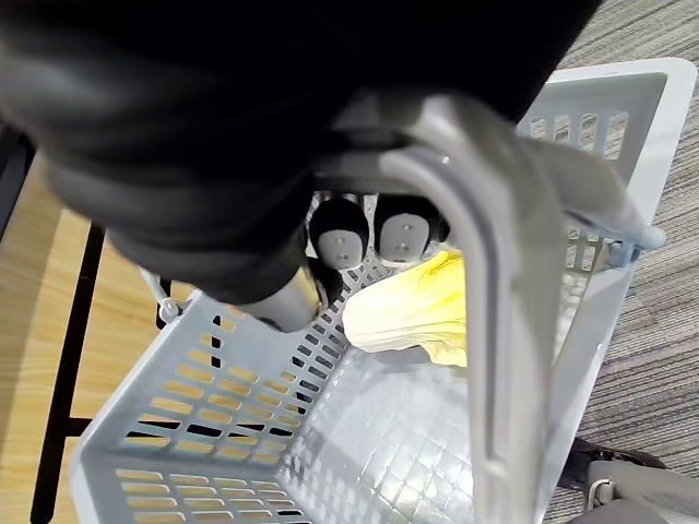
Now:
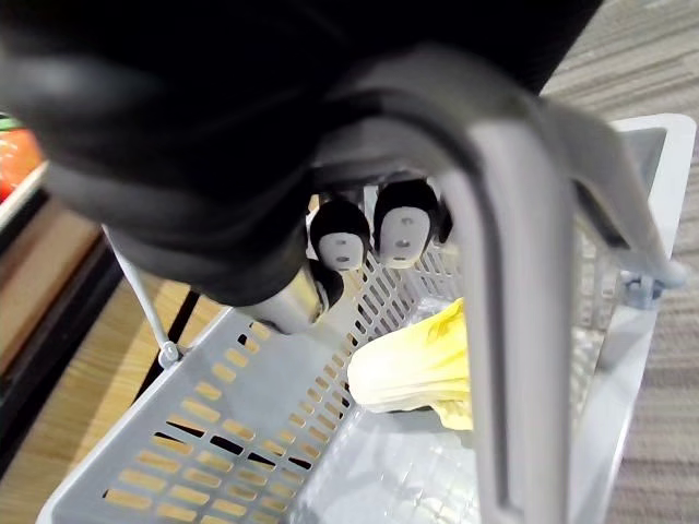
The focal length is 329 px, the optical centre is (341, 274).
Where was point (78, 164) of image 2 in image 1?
on the gripper
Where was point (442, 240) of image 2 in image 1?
on the gripper
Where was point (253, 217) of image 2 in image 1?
on the gripper
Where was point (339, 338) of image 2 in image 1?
hidden
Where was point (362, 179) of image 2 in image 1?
on the gripper
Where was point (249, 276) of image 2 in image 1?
on the gripper
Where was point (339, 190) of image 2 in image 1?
on the gripper
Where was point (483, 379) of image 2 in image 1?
on the gripper
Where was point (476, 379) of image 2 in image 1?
on the gripper
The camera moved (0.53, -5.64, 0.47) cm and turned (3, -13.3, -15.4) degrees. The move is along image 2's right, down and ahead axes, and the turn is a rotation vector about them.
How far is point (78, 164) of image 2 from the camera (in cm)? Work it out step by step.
Match in image 1: it moves with the camera, so can't triangulate
Depth by eye ≈ 4.9 cm
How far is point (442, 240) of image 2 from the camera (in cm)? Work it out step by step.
Match in image 1: it moves with the camera, so can't triangulate
Depth by eye ≈ 11.3 cm
